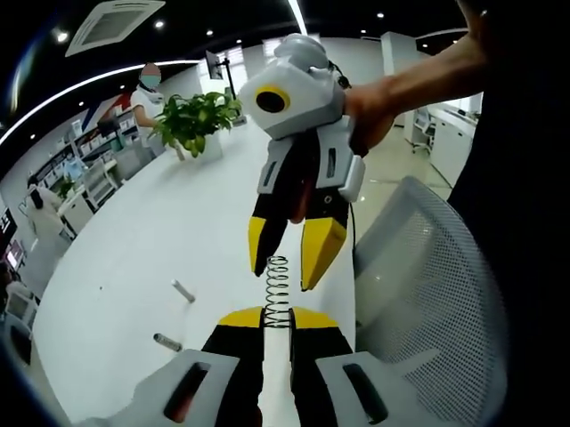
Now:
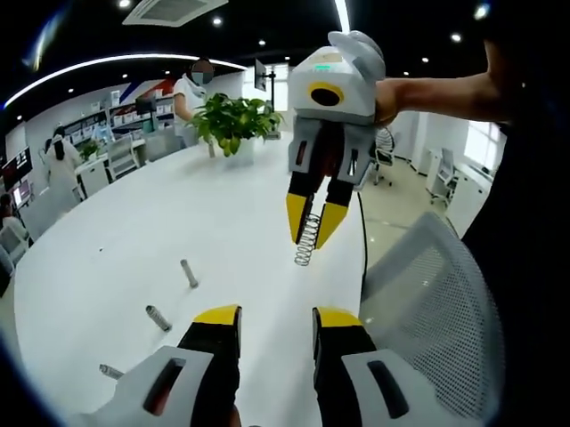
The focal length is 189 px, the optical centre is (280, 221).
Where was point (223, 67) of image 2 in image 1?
[175, 65]
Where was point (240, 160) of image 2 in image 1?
[209, 156]
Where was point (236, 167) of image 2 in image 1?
[208, 164]
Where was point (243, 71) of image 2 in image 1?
[197, 65]
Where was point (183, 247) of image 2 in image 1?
[174, 264]
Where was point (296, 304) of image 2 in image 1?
[291, 296]
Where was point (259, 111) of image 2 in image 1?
[217, 103]
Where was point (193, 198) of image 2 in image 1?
[172, 209]
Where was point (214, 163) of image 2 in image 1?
[186, 165]
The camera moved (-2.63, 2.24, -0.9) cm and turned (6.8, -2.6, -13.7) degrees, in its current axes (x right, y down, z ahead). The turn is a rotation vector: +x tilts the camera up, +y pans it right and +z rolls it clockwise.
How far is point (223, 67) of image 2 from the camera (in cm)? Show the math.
Match in image 1: (175, 65)
Lens distortion: too large to triangulate
Depth ≈ 445.3 cm
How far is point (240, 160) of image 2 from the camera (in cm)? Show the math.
Match in image 1: (209, 156)
Lens distortion: too large to triangulate
Depth ≈ 78.2 cm
